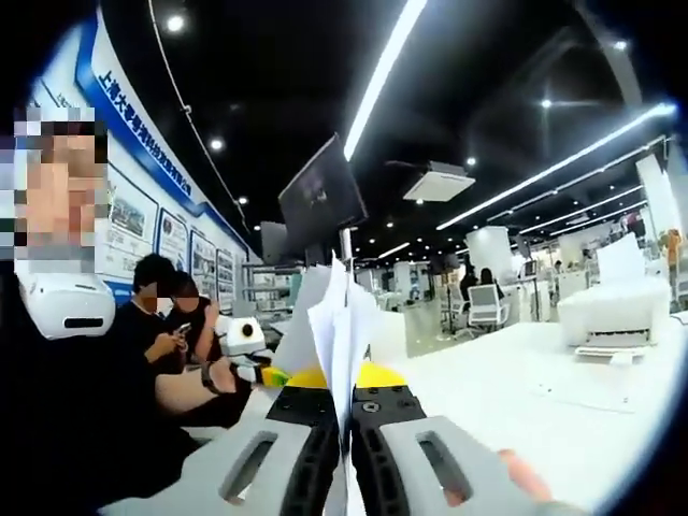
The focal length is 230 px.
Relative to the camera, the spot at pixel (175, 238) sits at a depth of 6 feet.
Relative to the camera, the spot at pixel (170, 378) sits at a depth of 1 foot.
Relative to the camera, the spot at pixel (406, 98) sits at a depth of 6 feet.
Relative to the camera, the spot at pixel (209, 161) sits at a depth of 8 feet.
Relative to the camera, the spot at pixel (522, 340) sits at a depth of 2 feet.
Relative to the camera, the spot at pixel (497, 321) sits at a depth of 8 feet.
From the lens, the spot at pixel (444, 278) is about 15 feet away.
